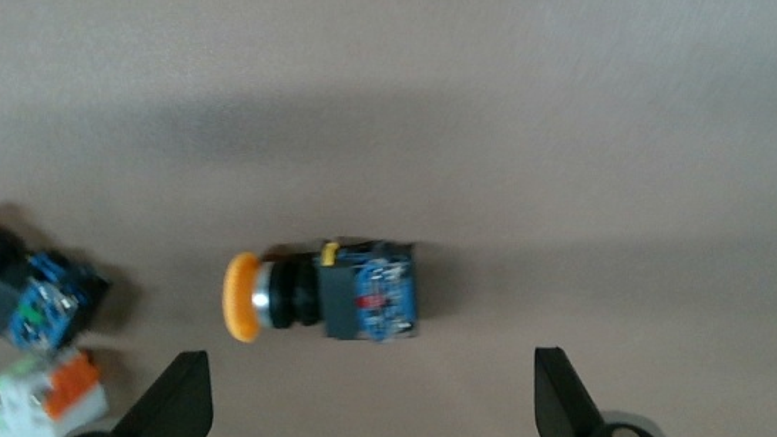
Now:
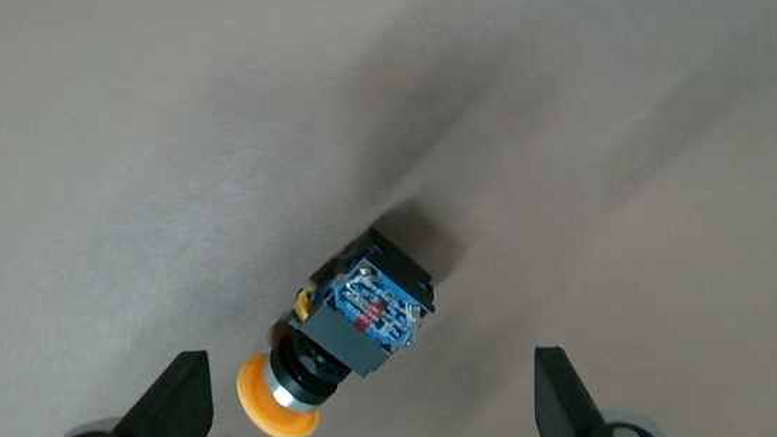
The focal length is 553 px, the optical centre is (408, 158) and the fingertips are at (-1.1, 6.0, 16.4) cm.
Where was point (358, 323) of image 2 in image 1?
[359, 300]
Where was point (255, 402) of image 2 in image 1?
[236, 288]
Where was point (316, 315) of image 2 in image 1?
[336, 270]
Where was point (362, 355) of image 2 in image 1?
[341, 322]
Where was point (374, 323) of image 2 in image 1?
[368, 310]
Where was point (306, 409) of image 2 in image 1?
[265, 323]
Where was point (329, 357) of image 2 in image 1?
[316, 303]
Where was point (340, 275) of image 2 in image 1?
[377, 259]
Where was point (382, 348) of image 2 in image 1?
[358, 329]
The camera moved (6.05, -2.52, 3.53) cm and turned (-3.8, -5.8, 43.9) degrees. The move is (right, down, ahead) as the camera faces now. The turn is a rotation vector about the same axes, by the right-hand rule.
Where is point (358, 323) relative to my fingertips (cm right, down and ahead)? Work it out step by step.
Same point in image 1: (359, 300)
Lens distortion: small
With the camera's turn undone = (359, 300) rotated by (3.8, 5.8, -43.9) degrees = (508, 240)
Disparity in x = 508 - 358 = 150 px
Pixels from centre = 508 - 408 = 100 px
Depth = (focal length · move right - pixels from centre · move ahead) / disparity = (553 · 6.05 - 100 · 3.53) / 150 = (3345.65 - 353) / 150 = 2992.65 / 150 = 20.0 cm
Right of the camera = (x - centre x) · depth / focal length = (358 - 408) · 20.0 / 553 = -1.8 cm
Down from the camera = (y - centre y) · depth / focal length = (323 - 158) · 20.0 / 553 = 6.0 cm
Offset = (right, down, depth) - fingertips = (-1.8, 6.0, 20.0) - (-1.1, 6.0, 16.4) = (-0.7, 0.0, 3.6) cm
Between the fingers? no
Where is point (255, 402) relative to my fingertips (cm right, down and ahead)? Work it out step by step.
Same point in image 1: (236, 288)
Lens distortion: small
With the camera's turn undone = (236, 288) rotated by (3.8, 5.8, -43.9) degrees = (412, 311)
Disparity in x = 412 - 255 = 157 px
Pixels from centre = 412 - 408 = 4 px
Depth = (focal length · move right - pixels from centre · move ahead) / disparity = (553 · 6.05 - 4 · 3.53) / 157 = (3345.65 - 14.12) / 157 = 3331.53 / 157 = 21.2 cm
Right of the camera = (x - centre x) · depth / focal length = (255 - 408) · 21.2 / 553 = -5.9 cm
Down from the camera = (y - centre y) · depth / focal length = (402 - 158) · 21.2 / 553 = 9.4 cm
Offset = (right, down, depth) - fingertips = (-5.9, 9.4, 21.2) - (-1.1, 6.0, 16.4) = (-4.8, 3.4, 4.8) cm
Between the fingers? no
